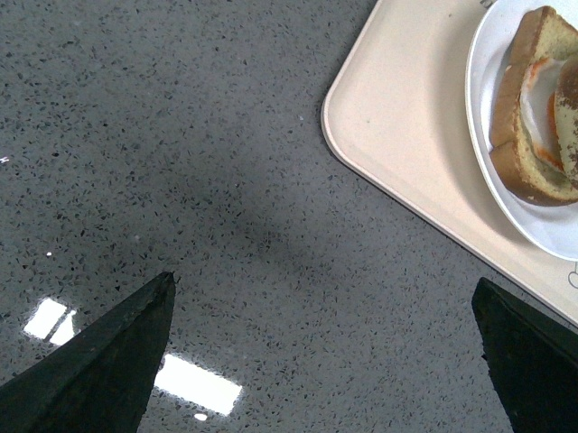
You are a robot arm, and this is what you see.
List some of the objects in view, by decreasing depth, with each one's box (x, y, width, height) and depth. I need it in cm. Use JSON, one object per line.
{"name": "white plate", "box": [465, 0, 113, 261], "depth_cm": 28.8}
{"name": "bread slice", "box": [490, 6, 88, 200], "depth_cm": 27.1}
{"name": "beige cutting board", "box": [322, 0, 256, 326], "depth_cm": 26.0}
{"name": "bread slice", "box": [555, 56, 23, 133], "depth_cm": 24.3}

